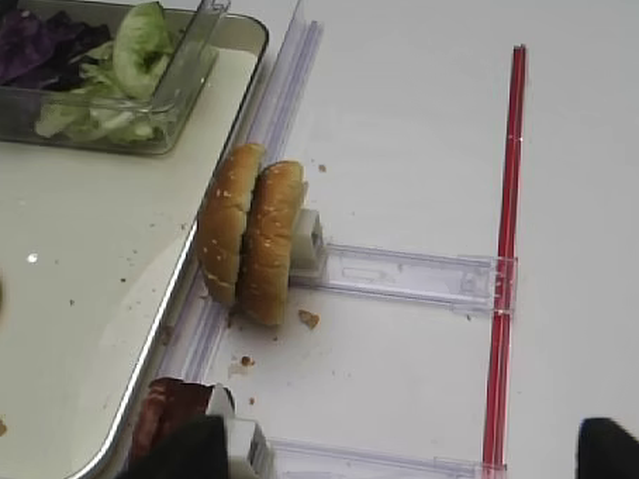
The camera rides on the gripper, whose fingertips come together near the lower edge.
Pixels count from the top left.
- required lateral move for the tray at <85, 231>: left
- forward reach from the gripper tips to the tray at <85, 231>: 12.3 in
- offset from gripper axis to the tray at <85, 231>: left: 7.7 in, down: 2.2 in
